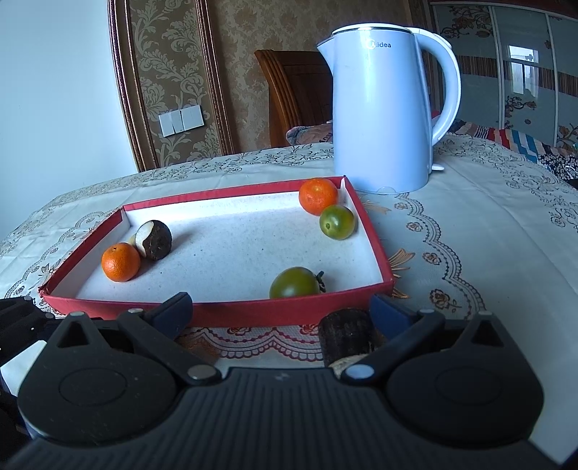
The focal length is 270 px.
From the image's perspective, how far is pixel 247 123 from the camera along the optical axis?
1.180 m

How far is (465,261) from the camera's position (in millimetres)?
200

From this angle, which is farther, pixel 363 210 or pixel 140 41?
pixel 140 41

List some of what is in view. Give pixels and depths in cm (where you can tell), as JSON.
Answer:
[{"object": "dark brown cylinder", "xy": [346, 338]}, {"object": "green tomato", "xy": [336, 221], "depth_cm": 24.4}]

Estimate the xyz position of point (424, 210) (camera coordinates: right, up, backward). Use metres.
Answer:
(0.170, 0.021, -0.285)

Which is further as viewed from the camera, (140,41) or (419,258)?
(140,41)

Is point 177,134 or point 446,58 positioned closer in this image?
point 446,58

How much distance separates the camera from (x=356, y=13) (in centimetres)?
137.4

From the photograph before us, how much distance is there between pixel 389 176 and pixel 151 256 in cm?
30.6

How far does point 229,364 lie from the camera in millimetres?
157

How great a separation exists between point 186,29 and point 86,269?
39.87 inches

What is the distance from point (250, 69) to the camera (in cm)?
109.5

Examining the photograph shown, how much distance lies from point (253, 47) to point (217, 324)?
128.0 cm

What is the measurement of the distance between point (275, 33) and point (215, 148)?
0.692 metres

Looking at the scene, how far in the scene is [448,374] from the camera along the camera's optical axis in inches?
1.89

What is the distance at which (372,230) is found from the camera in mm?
209

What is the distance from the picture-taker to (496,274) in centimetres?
17.6

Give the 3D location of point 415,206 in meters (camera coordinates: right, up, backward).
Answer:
(0.162, 0.026, -0.295)
